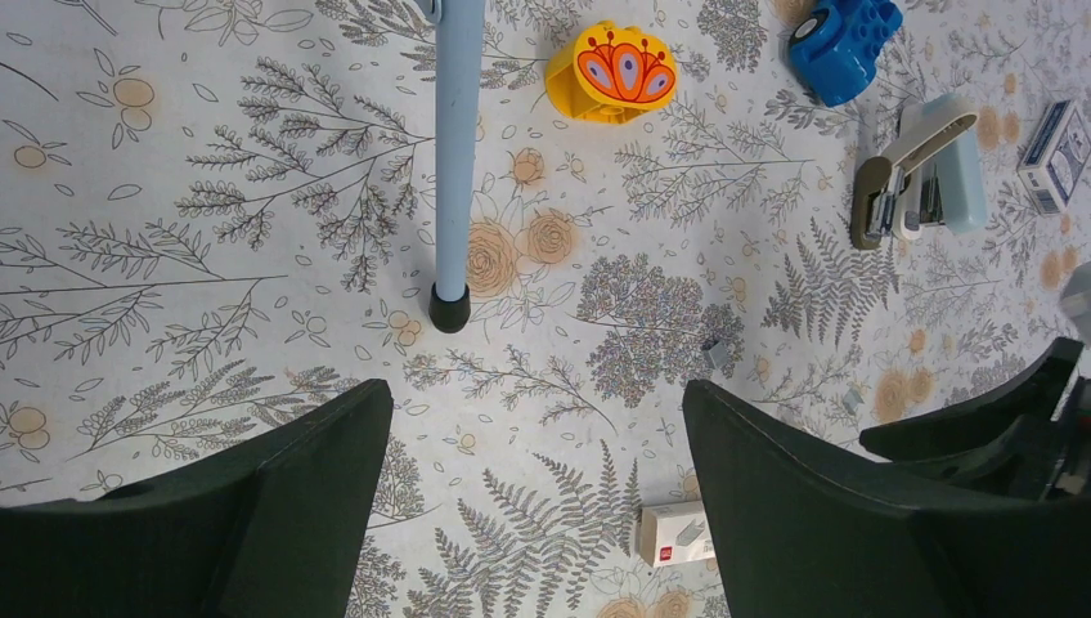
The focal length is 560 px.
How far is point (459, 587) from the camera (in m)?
0.29
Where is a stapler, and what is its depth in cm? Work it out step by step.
Location: (919, 187)
Edge pixels: (906, 107), (919, 236)
Apparent span = √((919 − 906)² + (236 − 107)²) = 130 px
True span ≈ 10.2 cm
Depth = focal length × true span ÷ apparent span = 560 × 10.2 ÷ 130 = 43.9 cm
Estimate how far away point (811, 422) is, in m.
0.41
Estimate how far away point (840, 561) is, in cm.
7.2
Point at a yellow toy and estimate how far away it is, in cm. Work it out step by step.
Location: (611, 74)
Edge pixels: (549, 64), (676, 81)
Apparent span = √((676 − 549)² + (81 − 64)²) = 128 px
True span ≈ 6.7 cm
Depth = focal length × true span ÷ apparent span = 560 × 6.7 ÷ 128 = 29.3 cm
